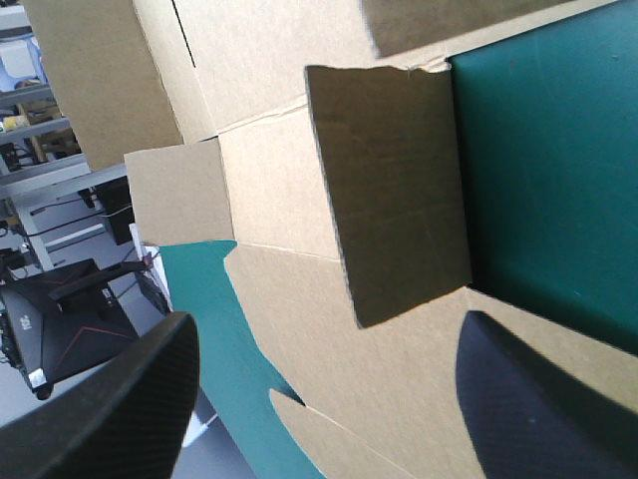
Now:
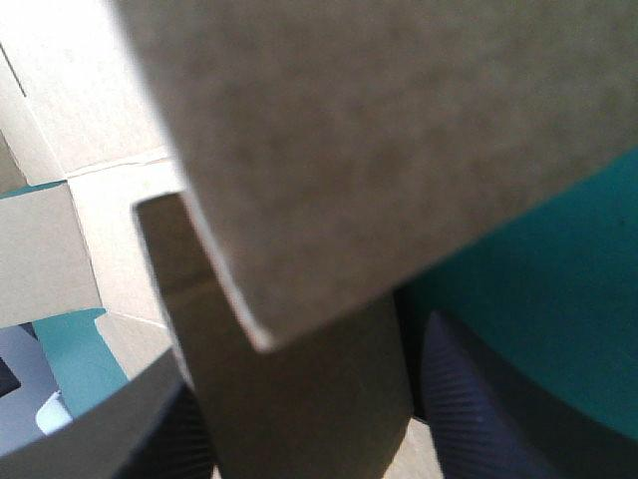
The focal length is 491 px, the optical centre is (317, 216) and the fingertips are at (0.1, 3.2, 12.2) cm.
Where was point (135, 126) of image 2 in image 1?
[278, 83]
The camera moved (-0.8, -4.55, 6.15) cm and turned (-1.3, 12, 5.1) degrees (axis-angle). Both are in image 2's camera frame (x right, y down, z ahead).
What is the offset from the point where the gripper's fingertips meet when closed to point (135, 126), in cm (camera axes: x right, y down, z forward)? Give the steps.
In image 1: (278, 83)
Lens distortion: small
With the camera's turn undone = (278, 83) rotated by (1.3, -12, -5.1) degrees = (158, 74)
Disparity in y = 74 − 126 = -52 px
Pixels from centre = 74 − 216 = -142 px
Depth = (focal length × move down − pixels from centre × move ahead) / disparity = (491 × (-4.55) − (-142) × 6.15) / (-52) = (-2234.05 − (-873.3)) / (-52) = -1360.75 / (-52) = 26.2 cm
Right of the camera = (x − centre x) × depth / focal length = (135 − 317) × 26.2 / 491 = -9.7 cm
Down from the camera = (y − centre y) × depth / focal length = (126 − 216) × 26.2 / 491 = -4.8 cm
From the fingertips = (right, down, depth) − fingertips = (-9.7, -4.8, 26.2) − (0.1, 3.2, 12.2) = (-9.8, -8.0, 14.0) cm
Between the fingers? no
